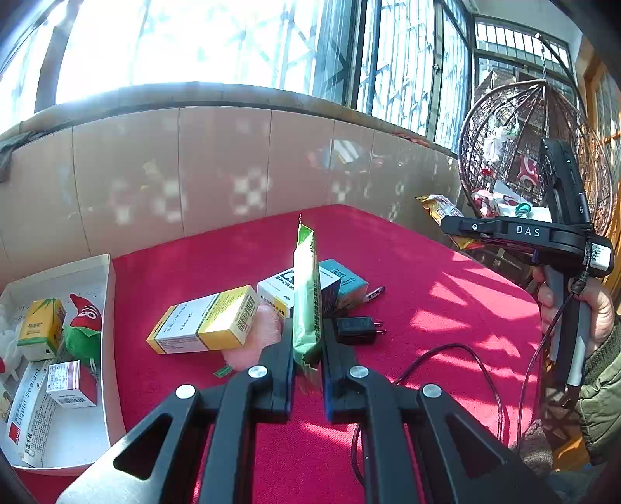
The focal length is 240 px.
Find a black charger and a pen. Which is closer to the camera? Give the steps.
Black charger: pixel (355, 330), depth ≈ 23.8 cm
Pen: pixel (373, 293), depth ≈ 31.5 cm
Depths: 23.8 < 31.5
Closer to the camera: black charger
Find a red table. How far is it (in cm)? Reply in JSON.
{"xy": [427, 295], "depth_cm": 33.2}
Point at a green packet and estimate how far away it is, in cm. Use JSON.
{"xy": [307, 295], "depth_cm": 10.1}
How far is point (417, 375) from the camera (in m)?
0.209
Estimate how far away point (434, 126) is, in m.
1.167
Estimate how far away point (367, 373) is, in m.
0.077
